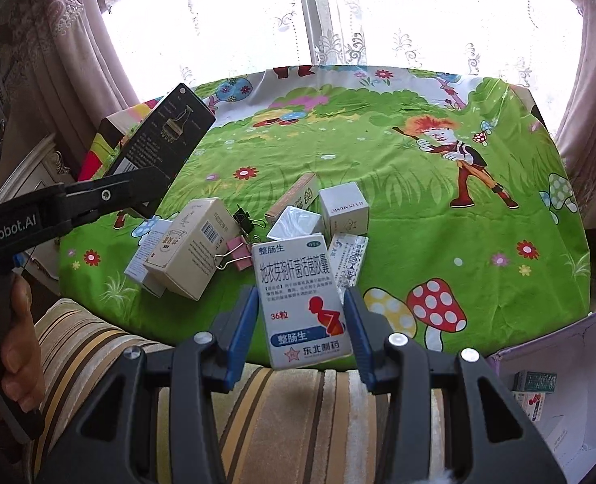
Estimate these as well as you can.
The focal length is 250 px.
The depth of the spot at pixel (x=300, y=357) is 11cm.
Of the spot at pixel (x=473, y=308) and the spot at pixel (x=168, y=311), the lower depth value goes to the spot at pixel (x=473, y=308).
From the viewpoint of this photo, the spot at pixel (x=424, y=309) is 20cm away.
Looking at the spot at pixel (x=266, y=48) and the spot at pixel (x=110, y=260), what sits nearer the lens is the spot at pixel (x=110, y=260).
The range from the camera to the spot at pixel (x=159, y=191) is 12cm.
